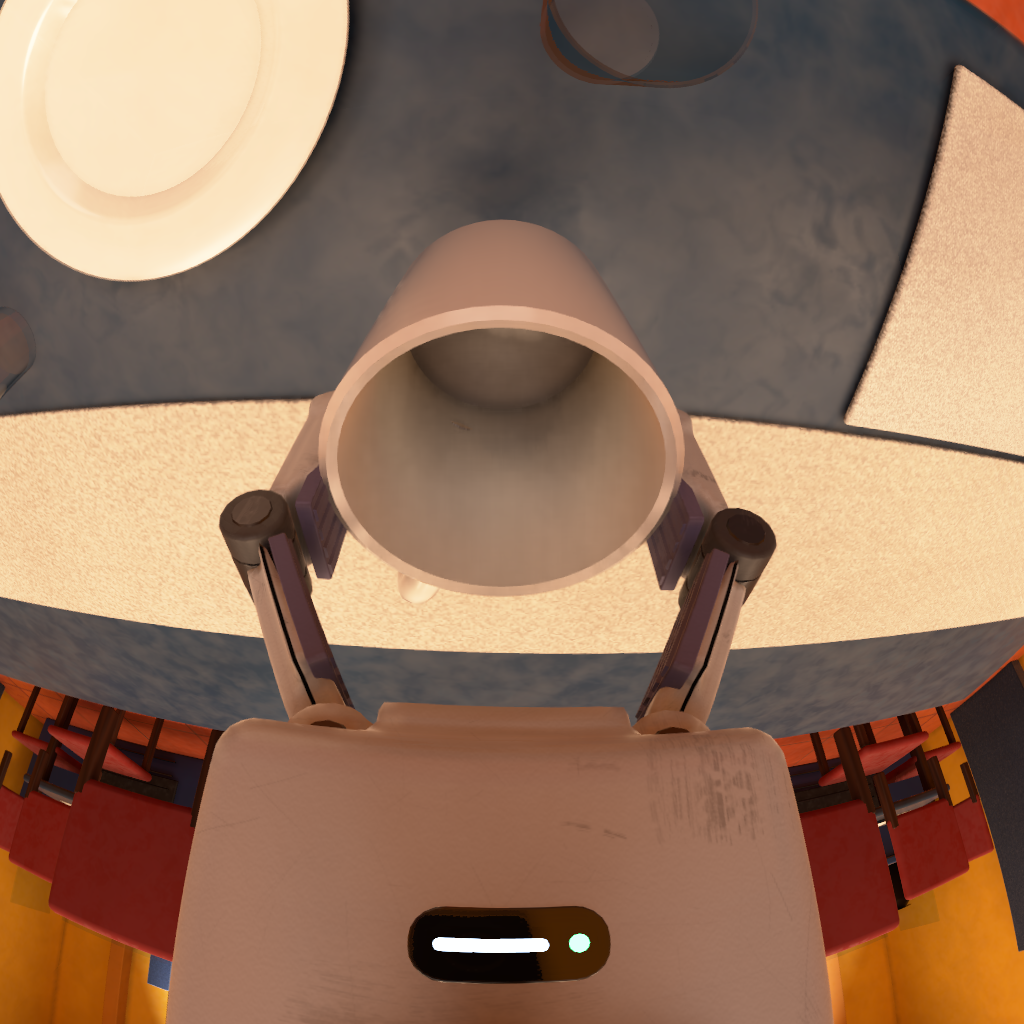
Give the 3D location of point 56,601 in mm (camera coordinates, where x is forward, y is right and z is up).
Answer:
(499, -589, -116)

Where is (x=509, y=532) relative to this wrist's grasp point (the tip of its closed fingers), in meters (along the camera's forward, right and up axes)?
(0.009, 0.002, -0.021)

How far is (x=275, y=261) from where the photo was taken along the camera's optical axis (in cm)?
26.6

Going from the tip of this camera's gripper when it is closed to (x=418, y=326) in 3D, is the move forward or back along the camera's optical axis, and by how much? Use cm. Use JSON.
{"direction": "back", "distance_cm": 5.2}

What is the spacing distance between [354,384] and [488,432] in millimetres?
89

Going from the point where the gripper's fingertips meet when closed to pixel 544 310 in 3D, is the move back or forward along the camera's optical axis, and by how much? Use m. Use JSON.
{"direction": "back", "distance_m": 0.053}

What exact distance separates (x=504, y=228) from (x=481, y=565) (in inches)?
3.62

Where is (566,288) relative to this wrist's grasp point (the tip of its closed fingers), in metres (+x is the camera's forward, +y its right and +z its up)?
(-0.039, 0.014, 0.028)

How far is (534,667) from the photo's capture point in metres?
0.57

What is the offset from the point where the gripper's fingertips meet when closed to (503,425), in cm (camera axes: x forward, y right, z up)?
(4.5, 0.0, 1.4)

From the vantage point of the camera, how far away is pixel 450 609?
0.49 m

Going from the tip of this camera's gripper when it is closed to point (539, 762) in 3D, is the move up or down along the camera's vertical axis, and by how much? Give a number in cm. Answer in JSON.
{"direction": "down", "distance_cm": 4.3}

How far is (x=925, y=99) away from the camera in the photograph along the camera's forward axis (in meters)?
0.18

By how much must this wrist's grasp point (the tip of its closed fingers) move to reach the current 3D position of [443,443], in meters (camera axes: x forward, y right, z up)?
(0.028, -0.018, 0.006)

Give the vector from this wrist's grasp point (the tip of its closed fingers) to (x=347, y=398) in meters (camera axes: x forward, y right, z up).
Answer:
(-0.043, -0.027, 0.005)

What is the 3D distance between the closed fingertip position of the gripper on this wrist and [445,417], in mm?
45

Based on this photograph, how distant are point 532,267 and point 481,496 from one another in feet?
0.23

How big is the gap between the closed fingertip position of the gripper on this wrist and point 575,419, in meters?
0.04

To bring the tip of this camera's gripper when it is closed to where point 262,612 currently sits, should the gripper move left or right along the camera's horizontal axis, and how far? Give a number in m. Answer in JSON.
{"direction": "left", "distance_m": 0.043}

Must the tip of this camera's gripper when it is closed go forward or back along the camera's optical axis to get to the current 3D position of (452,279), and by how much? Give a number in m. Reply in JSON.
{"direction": "back", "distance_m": 0.038}
